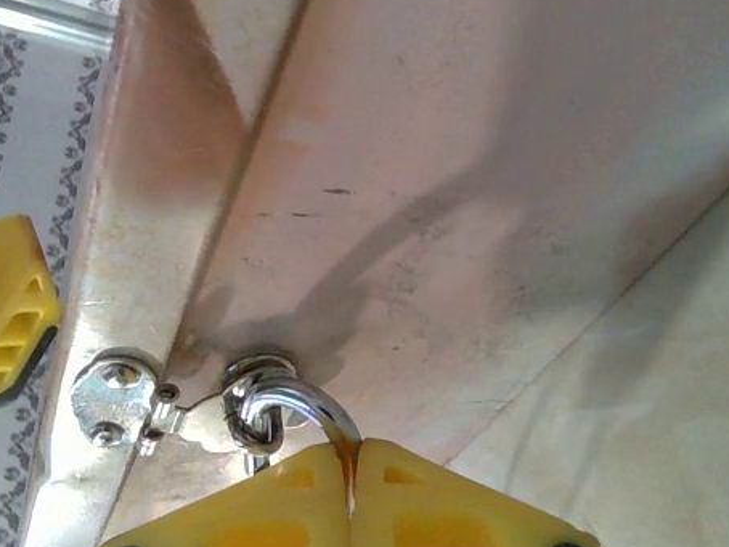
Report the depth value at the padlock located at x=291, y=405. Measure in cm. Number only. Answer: 9.8
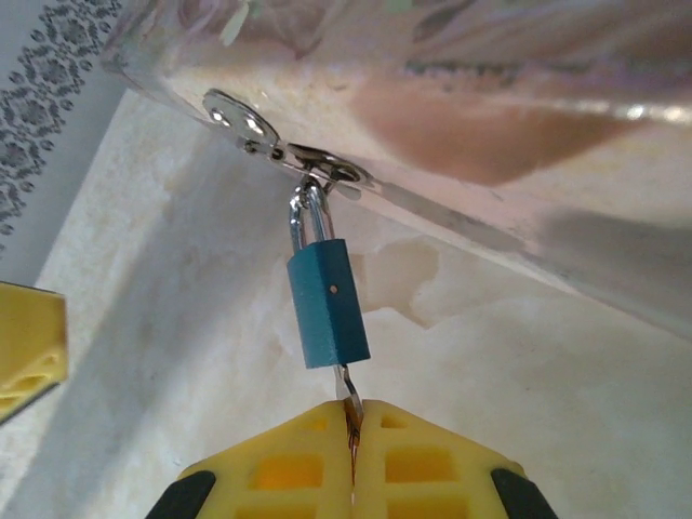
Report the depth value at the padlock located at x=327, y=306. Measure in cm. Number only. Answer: 8.5
